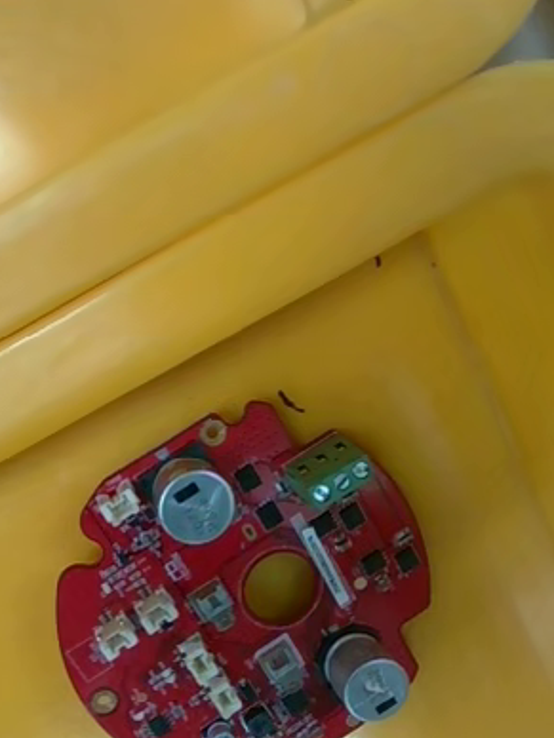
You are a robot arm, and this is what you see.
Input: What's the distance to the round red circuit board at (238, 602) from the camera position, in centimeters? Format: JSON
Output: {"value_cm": 17.4}
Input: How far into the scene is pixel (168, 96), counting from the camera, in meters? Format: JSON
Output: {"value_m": 0.161}
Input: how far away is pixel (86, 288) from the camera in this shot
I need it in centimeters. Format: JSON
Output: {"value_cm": 10.3}
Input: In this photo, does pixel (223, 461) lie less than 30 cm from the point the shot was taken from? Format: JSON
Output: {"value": true}
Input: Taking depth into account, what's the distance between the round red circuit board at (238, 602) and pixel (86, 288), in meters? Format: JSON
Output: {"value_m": 0.099}
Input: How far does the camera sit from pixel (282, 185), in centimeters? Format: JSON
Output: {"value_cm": 10.5}
